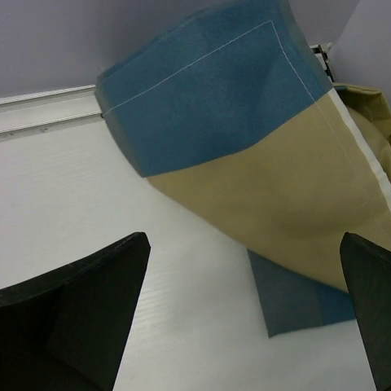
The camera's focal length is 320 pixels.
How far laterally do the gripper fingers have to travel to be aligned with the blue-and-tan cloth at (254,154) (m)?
right: 0.007
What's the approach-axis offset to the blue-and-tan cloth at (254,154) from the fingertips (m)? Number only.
0.082
